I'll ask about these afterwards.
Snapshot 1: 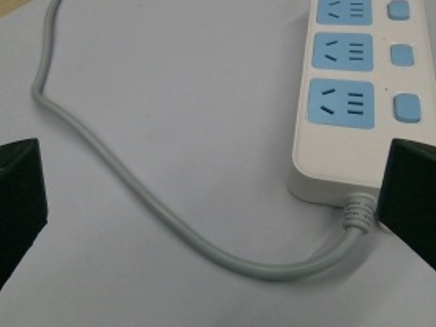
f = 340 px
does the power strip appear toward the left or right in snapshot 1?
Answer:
right
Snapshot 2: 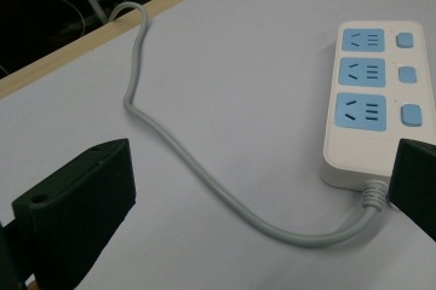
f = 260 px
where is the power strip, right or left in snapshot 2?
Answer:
right
